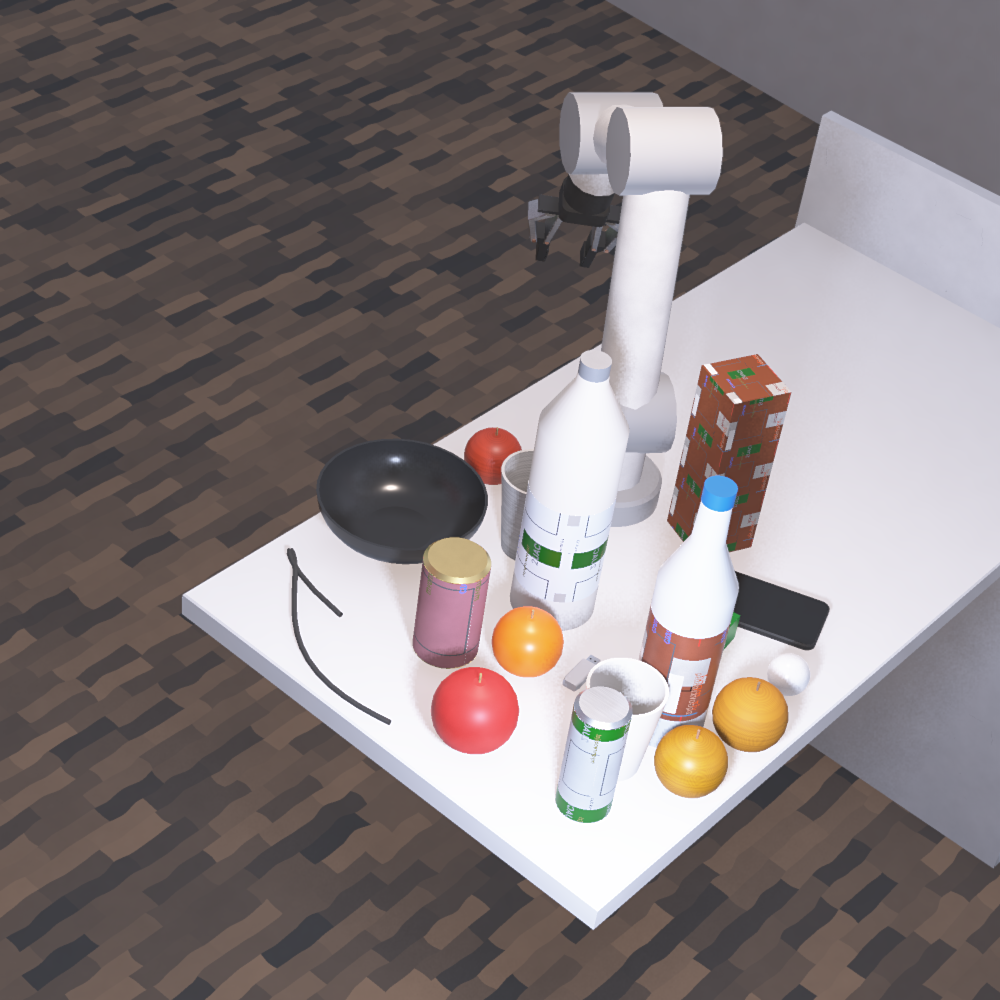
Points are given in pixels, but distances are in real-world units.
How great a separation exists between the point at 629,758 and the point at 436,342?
6.632ft

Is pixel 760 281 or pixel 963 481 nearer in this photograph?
pixel 963 481

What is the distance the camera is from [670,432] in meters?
2.241

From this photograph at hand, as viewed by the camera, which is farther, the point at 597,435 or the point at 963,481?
the point at 963,481

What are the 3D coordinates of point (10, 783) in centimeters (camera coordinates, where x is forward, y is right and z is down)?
(300.4, -69.0, 39.9)

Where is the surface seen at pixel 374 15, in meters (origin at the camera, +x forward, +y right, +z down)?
(4.863, -0.286, -1.105)

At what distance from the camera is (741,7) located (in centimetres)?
475.6

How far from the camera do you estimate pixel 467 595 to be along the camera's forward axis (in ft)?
6.688

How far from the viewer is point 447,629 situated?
2064 millimetres

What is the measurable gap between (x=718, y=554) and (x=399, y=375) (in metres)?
1.969

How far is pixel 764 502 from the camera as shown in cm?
236.3

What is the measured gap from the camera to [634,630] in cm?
217.9

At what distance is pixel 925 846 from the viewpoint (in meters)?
3.118

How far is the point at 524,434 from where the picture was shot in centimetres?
240.5

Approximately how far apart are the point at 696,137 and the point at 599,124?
0.561 ft

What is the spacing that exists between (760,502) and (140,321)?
6.195ft

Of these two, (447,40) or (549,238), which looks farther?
(447,40)
